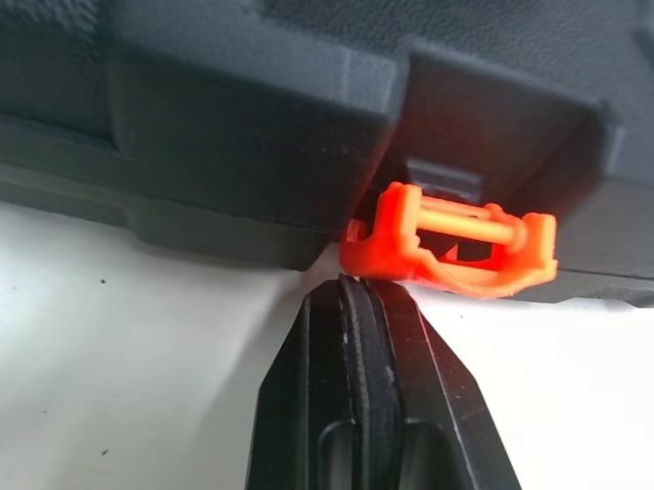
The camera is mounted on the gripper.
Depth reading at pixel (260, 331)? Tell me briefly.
Depth: 92 millimetres.
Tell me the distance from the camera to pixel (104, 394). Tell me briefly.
About 80 millimetres.
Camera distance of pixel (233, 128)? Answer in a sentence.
Its depth is about 53 millimetres.
